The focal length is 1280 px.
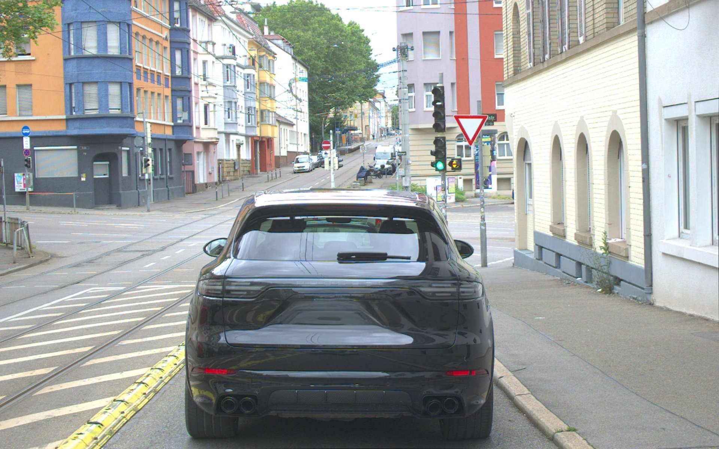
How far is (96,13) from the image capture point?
70870mm

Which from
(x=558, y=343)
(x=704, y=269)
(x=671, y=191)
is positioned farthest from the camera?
(x=671, y=191)

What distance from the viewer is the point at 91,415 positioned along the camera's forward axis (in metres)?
9.63

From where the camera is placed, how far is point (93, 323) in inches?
699

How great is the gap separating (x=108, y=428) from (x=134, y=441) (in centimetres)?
19

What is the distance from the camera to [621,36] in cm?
1949

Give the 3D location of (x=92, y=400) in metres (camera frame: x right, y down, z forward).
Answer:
(-2.12, 1.43, 10.26)

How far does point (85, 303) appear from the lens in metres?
21.6

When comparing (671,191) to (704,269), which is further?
(671,191)

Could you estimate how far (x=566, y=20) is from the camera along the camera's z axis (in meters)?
25.2

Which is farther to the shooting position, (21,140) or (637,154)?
(21,140)

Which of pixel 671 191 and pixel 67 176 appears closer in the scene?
pixel 671 191

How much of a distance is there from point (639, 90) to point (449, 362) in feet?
39.8

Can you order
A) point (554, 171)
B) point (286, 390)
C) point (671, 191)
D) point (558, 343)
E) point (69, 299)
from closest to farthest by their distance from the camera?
point (286, 390) → point (558, 343) → point (671, 191) → point (69, 299) → point (554, 171)

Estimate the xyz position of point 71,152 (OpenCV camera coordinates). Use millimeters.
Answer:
(-16116, -3778, 72461)

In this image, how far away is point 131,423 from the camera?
8.98 meters

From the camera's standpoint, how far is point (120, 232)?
50.1 metres

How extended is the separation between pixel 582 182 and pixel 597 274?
2.06m

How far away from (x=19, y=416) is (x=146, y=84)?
69.5 m

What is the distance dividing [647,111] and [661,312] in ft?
10.6

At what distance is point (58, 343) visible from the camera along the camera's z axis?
1503cm

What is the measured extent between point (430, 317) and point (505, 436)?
149cm

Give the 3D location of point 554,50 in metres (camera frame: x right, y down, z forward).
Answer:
(3.97, -3.38, 25.73)
